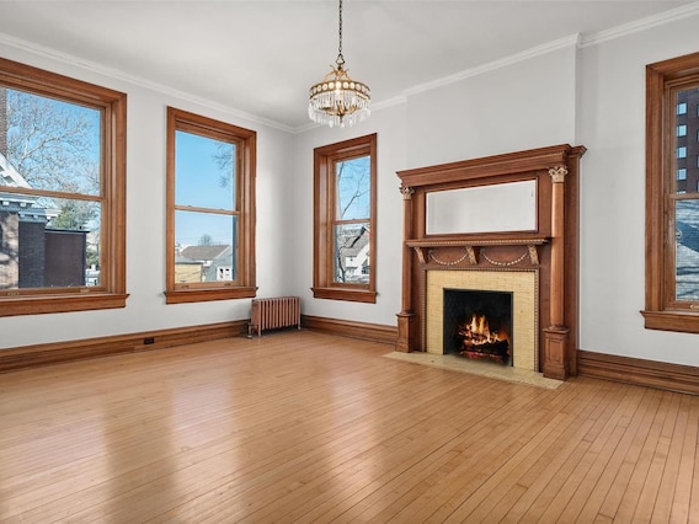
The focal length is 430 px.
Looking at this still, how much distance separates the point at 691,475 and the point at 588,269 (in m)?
2.26

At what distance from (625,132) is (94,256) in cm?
577

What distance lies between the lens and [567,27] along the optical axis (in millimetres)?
4084

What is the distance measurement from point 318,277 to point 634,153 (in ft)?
14.4

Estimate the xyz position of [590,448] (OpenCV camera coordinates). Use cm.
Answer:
(146, 113, 263)

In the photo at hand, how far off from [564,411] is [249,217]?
4.89 metres

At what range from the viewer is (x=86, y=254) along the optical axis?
193 inches

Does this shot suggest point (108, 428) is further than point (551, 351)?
No

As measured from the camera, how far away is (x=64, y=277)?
472 centimetres

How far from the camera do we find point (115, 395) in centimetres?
352

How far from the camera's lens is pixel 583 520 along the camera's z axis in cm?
190

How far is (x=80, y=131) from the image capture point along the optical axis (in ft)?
16.0

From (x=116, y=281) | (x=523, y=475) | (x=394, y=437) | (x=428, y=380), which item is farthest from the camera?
(x=116, y=281)

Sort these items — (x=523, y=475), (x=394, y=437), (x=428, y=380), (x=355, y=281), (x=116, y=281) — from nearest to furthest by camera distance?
(x=523, y=475)
(x=394, y=437)
(x=428, y=380)
(x=116, y=281)
(x=355, y=281)

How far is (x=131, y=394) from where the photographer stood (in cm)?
356

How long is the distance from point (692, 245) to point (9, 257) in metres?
6.56

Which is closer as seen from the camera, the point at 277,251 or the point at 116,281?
the point at 116,281

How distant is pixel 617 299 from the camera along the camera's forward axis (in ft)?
13.4

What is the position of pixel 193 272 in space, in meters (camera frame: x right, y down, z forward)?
(-2.18, 0.15, 5.94)

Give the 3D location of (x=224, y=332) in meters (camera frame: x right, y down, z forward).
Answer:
(-1.81, 1.02, 6.16)

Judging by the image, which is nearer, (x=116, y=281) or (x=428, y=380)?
(x=428, y=380)

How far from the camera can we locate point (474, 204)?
490 cm

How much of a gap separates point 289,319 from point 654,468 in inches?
199
